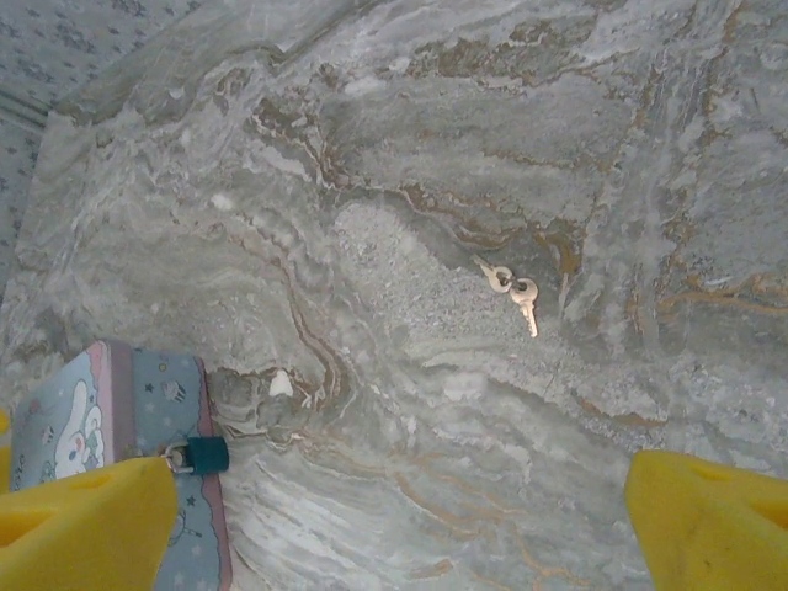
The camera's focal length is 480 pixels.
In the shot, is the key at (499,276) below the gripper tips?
No.

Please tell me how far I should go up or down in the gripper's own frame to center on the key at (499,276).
You'd move 1.1 inches down.

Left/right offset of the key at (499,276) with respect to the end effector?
2.1 inches right.

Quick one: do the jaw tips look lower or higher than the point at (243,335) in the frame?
In the frame, the jaw tips appear lower than the point at (243,335).

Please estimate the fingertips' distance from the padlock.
About 10.6 inches.

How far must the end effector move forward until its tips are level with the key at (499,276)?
Estimated 6.5 inches.

